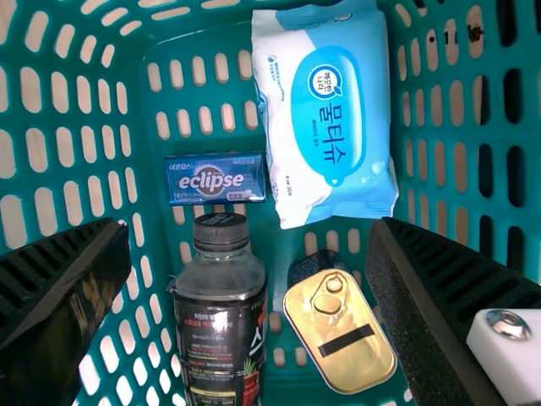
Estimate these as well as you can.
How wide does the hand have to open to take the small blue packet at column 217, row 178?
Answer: 37 millimeters
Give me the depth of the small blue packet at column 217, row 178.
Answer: 246 millimeters
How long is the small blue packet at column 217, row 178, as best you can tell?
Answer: 75 millimeters
